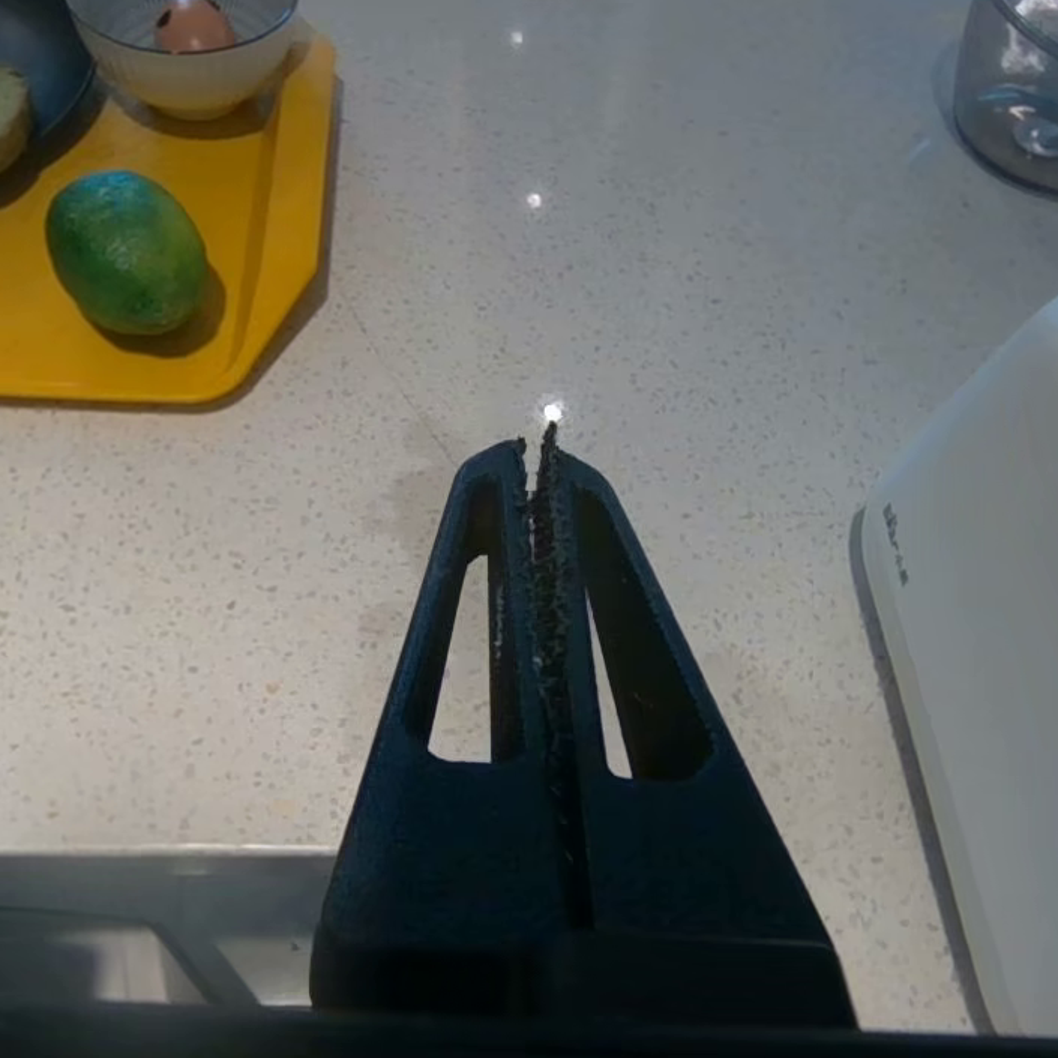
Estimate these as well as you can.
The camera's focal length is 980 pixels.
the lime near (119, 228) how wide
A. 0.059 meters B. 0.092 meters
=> A
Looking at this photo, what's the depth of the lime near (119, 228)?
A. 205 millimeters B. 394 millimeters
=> B
